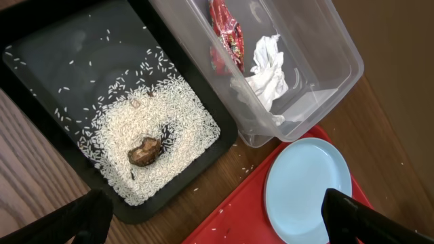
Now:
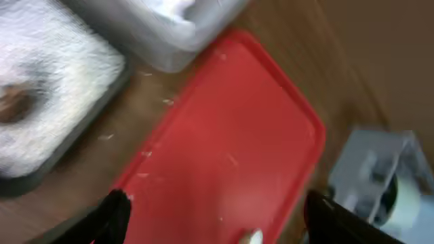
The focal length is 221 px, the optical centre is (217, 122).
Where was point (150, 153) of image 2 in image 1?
[222, 210]
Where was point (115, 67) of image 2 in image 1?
[213, 136]
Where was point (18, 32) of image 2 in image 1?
[164, 104]
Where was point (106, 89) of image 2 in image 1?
[203, 151]
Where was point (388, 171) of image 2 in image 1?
out of view
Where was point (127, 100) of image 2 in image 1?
[216, 162]
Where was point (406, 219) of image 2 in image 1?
out of view
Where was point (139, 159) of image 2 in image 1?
[213, 213]
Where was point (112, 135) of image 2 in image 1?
[199, 187]
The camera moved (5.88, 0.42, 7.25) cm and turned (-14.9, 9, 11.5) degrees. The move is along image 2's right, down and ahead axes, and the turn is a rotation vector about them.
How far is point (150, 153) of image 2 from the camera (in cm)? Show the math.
Same point in image 1: (222, 210)
Lens distortion: small
Without the rotation = (222, 210) rotated by (14.9, -9, -11.5) degrees = (199, 150)
Shift in x = 199 − 150 = 49 px
Pixels from centre = 199 − 217 = -18 px
Depth = (focal length × move right − pixels from centre × move ahead) / shift = (221 × 5.88 − (-18) × 7.25) / 49 = (1299.48 − (-130.5)) / 49 = 1429.98 / 49 = 29.2 cm
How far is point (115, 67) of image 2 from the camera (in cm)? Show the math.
Same point in image 1: (213, 136)
Lens distortion: small
Without the rotation = (213, 136) rotated by (14.9, -9, -11.5) degrees = (175, 82)
Shift in x = 175 − 115 = 60 px
Pixels from centre = 175 − 217 = -42 px
Depth = (focal length × move right − pixels from centre × move ahead) / shift = (221 × 5.88 − (-42) × 7.25) / 60 = (1299.48 − (-304.5)) / 60 = 1603.98 / 60 = 26.7 cm
